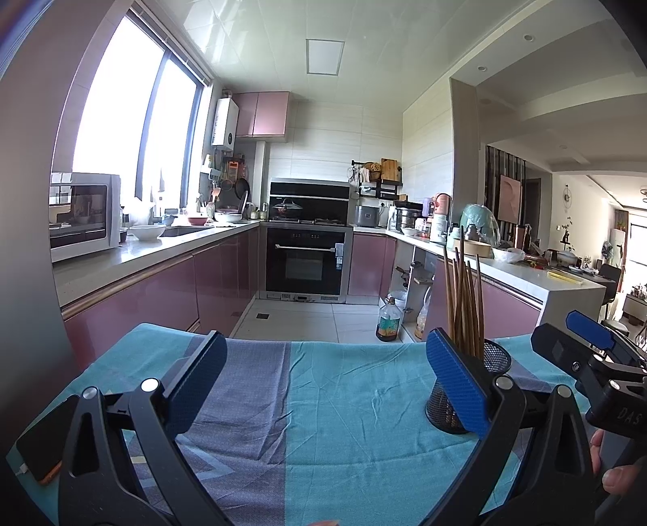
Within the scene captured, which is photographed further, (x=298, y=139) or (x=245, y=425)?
(x=298, y=139)

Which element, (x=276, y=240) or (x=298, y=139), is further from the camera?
(x=298, y=139)

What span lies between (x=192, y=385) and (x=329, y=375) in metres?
0.289

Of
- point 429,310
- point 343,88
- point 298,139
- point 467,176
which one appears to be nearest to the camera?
point 429,310

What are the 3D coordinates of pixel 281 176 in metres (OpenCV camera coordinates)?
(-0.510, -0.980, 2.734)

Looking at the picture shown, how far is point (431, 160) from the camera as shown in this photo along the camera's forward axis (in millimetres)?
1989

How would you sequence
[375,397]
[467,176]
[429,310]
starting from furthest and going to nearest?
[467,176]
[429,310]
[375,397]

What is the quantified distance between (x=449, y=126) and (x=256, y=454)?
219.9 cm

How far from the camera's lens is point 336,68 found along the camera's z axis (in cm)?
176.2

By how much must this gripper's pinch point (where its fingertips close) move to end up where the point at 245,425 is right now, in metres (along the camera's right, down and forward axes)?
(-0.089, 0.147, 0.091)

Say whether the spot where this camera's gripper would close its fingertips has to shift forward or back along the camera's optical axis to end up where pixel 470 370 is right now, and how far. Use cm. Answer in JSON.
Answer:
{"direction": "back", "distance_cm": 5.4}

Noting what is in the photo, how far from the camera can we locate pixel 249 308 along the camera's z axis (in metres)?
2.168

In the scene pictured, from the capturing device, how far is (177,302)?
2.702 feet

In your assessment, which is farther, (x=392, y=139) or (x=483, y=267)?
(x=392, y=139)

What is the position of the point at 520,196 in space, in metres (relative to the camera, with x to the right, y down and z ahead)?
(2.968, -0.975, 2.828)

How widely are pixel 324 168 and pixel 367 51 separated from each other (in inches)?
58.21

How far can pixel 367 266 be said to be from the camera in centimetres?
244.8

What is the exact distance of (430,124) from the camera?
194.6cm

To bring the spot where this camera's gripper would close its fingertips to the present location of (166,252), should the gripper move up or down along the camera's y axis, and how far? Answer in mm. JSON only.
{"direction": "up", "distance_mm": 64}

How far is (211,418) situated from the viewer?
0.722 feet

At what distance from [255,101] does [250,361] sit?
9.147 feet

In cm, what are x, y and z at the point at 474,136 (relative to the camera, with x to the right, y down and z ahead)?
(121.9, -101.7, 158.0)

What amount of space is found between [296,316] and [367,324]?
629mm

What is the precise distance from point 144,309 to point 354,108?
295.7 cm

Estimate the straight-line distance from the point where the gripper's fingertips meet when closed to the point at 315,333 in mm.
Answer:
1831

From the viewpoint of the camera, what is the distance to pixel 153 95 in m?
1.128

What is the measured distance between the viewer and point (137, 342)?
316mm
